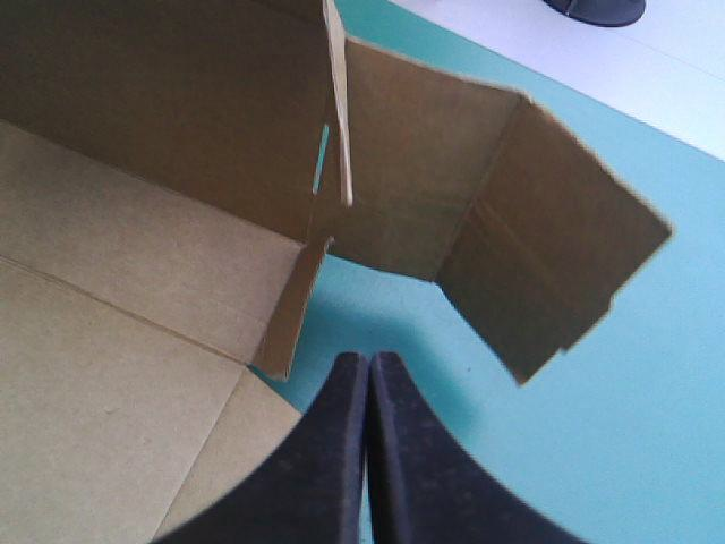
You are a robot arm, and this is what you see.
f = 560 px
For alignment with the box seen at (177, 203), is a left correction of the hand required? yep
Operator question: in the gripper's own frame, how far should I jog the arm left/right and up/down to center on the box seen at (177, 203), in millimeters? left 157, down 60
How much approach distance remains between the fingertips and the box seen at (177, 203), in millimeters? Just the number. 349
